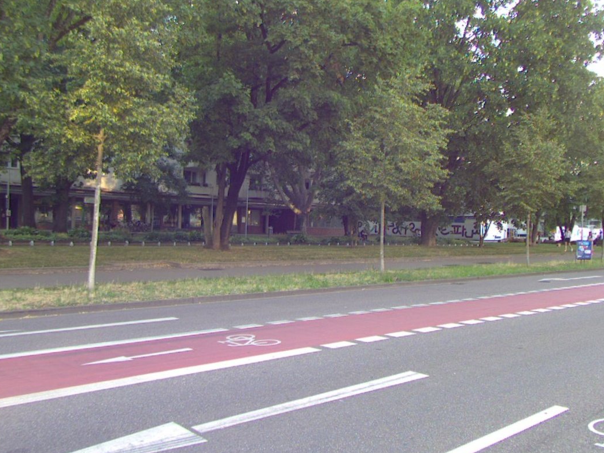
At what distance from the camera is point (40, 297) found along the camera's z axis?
11.0 metres

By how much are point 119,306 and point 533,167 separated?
21439 mm

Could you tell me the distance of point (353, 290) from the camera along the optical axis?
1533cm

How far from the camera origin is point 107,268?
16740mm

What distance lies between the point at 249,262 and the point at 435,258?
38.0 feet

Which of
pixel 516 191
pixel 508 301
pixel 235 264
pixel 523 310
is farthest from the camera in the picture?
pixel 516 191

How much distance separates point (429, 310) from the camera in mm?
11306

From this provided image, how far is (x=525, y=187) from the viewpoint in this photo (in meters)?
26.3

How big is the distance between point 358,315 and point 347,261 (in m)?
13.3

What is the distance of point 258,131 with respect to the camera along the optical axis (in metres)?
17.7

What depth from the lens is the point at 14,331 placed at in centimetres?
807

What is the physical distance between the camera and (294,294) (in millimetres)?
13907

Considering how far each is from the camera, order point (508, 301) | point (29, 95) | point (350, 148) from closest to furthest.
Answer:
point (29, 95) → point (508, 301) → point (350, 148)

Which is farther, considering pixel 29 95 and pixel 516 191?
pixel 516 191

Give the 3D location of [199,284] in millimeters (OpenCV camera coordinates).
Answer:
(-2659, 1428, 14584)

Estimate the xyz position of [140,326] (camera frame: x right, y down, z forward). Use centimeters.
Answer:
(-256, 151, 889)

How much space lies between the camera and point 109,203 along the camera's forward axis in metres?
57.6

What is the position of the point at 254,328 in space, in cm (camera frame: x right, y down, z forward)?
(-75, 151, 884)

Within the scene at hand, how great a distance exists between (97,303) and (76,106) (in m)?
4.03

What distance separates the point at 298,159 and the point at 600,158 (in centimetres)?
2742

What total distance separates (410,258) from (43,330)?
20.9 metres

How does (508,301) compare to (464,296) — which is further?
(464,296)

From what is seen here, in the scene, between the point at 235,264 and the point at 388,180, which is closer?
the point at 388,180
